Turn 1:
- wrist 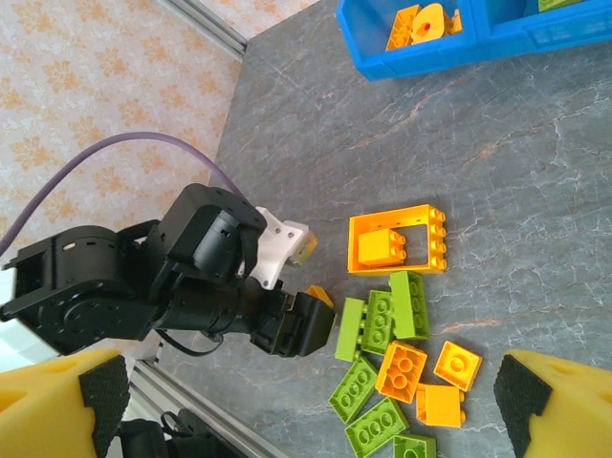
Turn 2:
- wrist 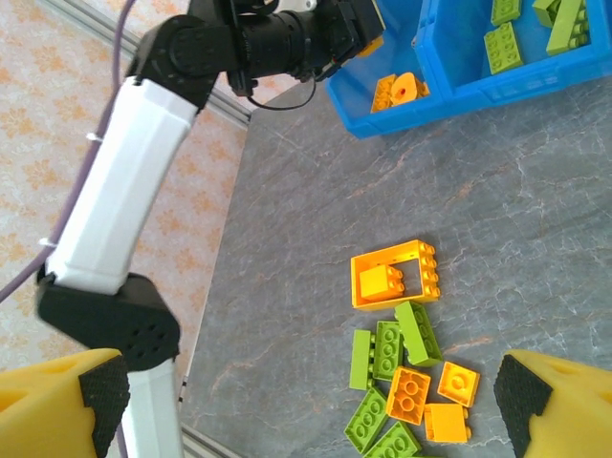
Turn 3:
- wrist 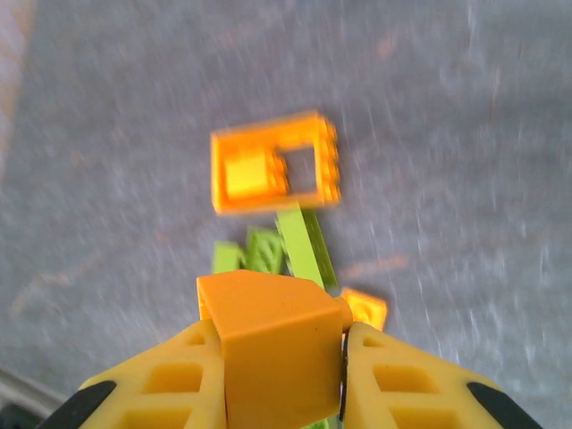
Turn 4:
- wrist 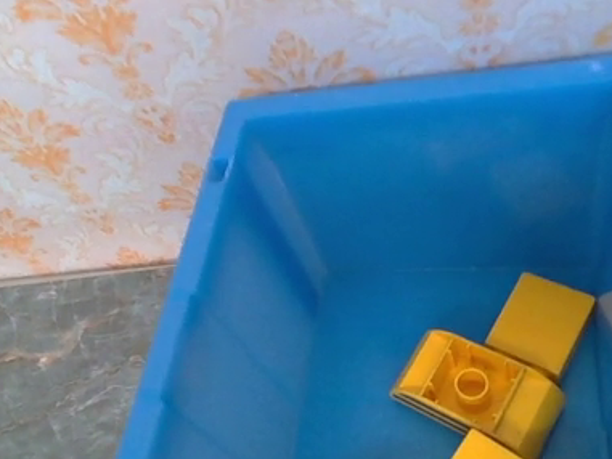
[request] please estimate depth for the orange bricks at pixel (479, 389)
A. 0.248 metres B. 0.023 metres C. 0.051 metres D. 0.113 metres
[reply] A
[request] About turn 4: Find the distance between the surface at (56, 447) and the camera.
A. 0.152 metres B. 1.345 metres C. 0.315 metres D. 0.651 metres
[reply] C
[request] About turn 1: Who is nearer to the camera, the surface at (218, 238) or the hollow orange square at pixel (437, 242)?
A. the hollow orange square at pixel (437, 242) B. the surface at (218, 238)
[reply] B
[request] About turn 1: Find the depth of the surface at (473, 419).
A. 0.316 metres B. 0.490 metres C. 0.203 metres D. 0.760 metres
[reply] A
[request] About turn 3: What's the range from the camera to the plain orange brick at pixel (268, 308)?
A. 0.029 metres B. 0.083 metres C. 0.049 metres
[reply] B
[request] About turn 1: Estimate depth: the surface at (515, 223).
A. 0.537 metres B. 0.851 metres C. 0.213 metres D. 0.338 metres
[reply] D
